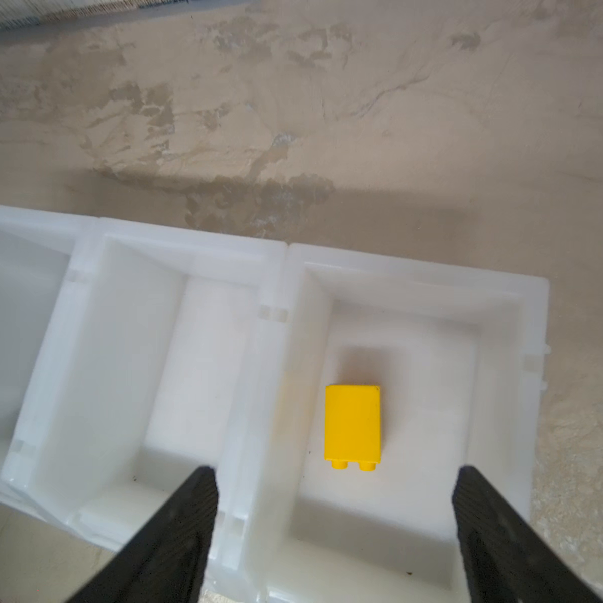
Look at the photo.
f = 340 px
Could you tell me the width of the yellow lego? 3.1 centimeters
